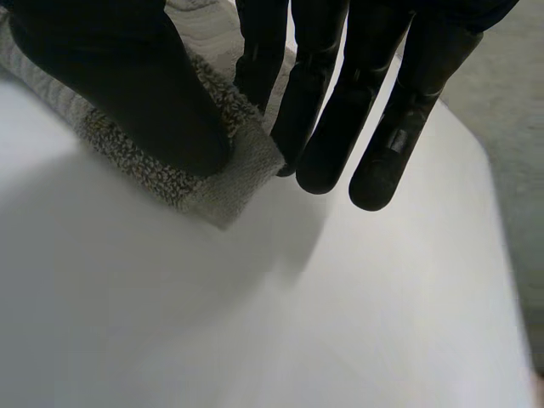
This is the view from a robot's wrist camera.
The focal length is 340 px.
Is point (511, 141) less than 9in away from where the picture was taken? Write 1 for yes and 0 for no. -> 0
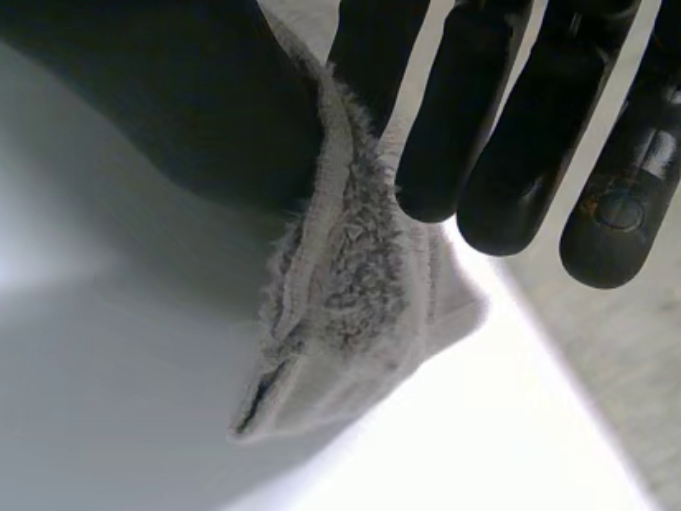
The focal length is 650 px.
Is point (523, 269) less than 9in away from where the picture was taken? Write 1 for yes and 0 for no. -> 0
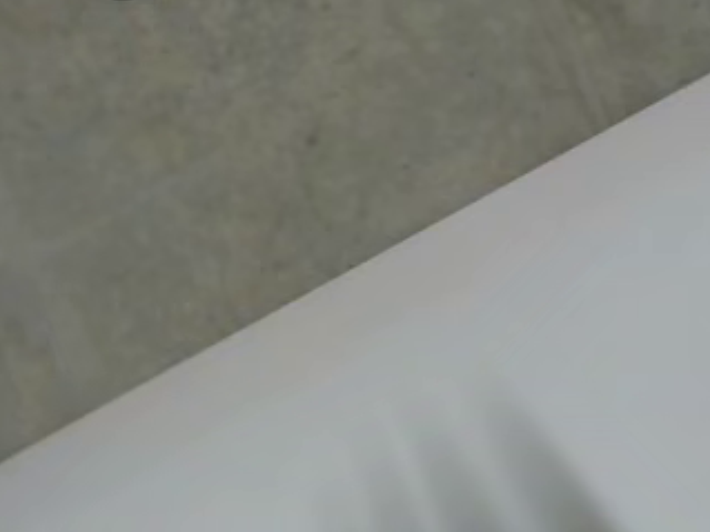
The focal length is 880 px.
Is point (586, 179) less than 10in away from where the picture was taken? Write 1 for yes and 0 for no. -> 0
